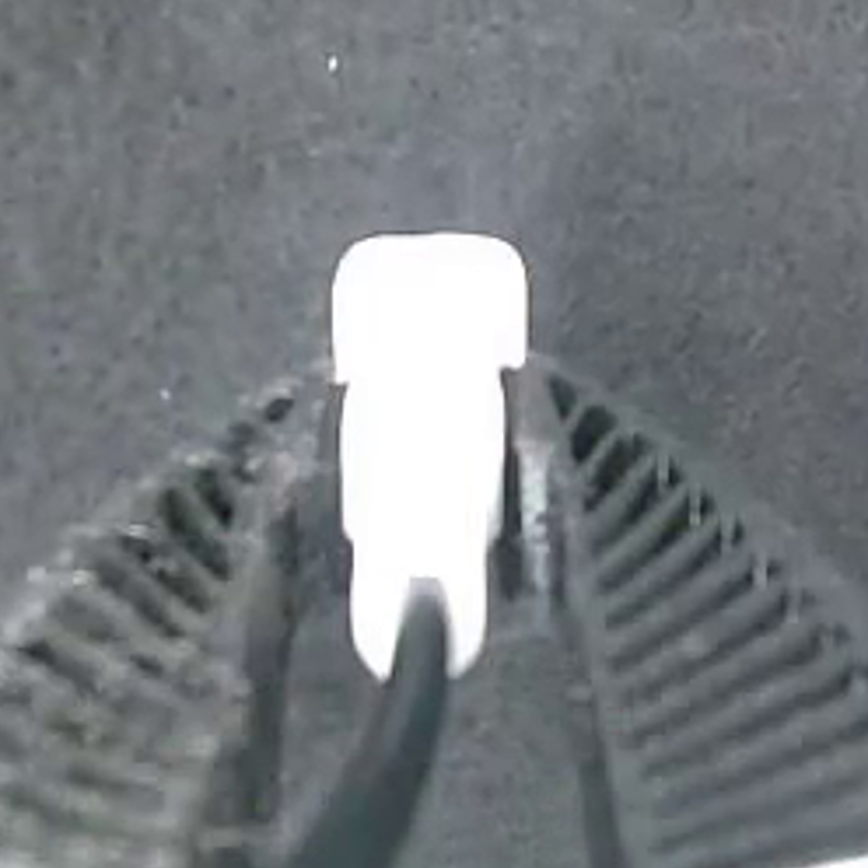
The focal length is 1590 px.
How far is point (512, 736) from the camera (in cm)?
16.2
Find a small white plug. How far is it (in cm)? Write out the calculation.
Pixel: (425, 355)
Opposite edges: (341, 455), (502, 455)
Apparent size = 502 - 341 = 161 px
Real size ≈ 1.3 cm
Distance = focal length * real size / apparent size = 1590 * 1.3 / 161 = 12.8 cm
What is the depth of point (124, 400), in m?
0.16
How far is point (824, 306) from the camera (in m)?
0.17
